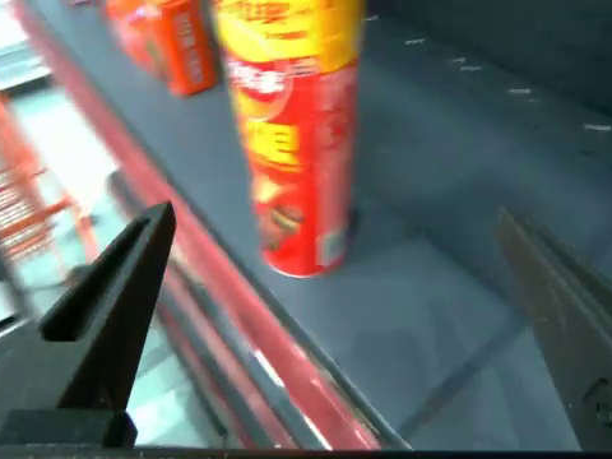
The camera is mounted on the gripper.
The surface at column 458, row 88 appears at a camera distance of 44 cm.
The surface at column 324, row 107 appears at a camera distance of 20 cm.
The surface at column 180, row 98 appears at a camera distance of 45 cm.
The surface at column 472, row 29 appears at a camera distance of 41 cm.
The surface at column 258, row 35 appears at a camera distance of 17 cm.
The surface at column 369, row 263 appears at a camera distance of 32 cm.
